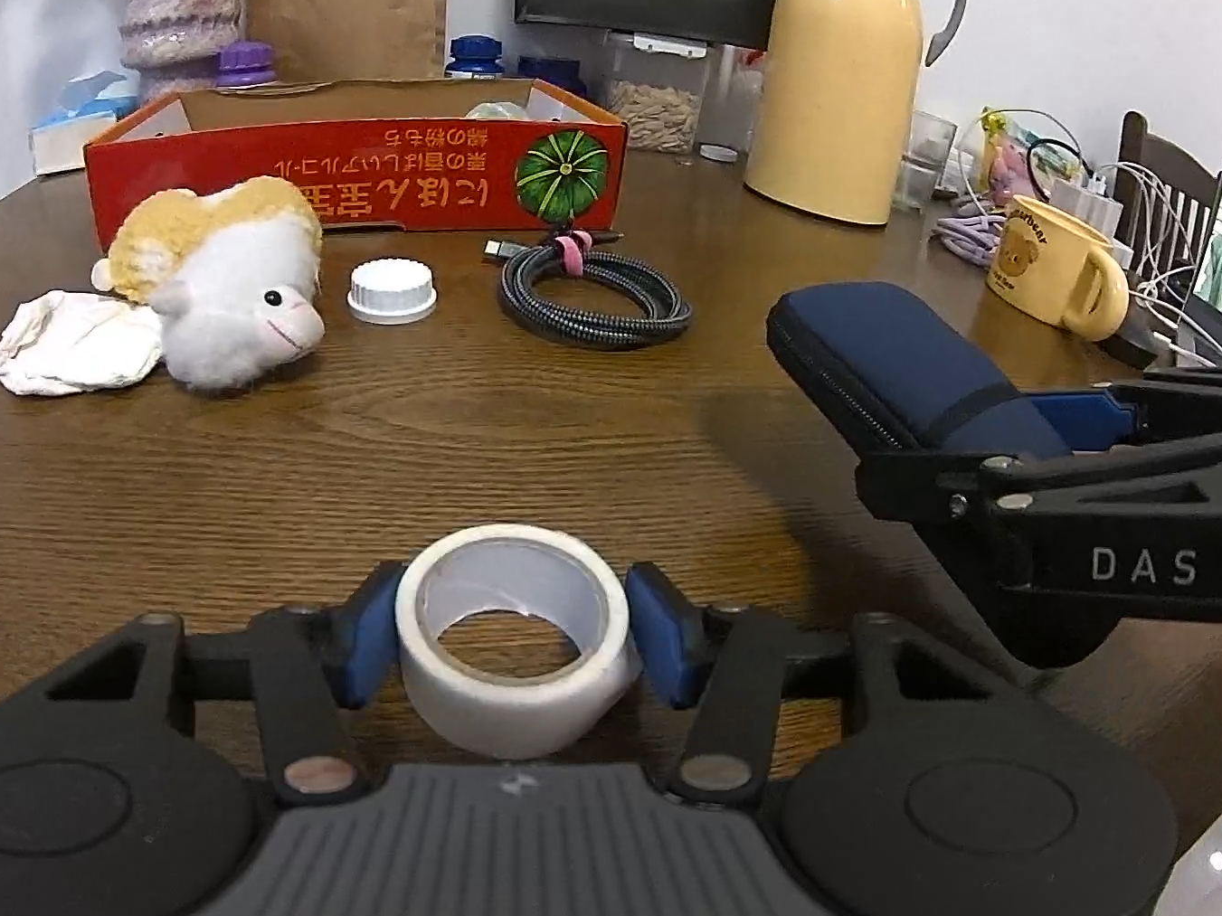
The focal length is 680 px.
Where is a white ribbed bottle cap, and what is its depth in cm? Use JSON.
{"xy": [391, 293], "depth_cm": 28.7}
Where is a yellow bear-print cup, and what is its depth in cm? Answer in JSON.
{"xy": [1054, 265], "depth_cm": 37.1}
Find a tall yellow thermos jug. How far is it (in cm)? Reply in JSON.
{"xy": [842, 53], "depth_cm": 44.2}
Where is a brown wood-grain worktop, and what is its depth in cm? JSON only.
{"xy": [252, 476], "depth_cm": 20.4}
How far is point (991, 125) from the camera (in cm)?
69.1
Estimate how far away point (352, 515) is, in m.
0.193
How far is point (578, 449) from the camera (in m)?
0.228
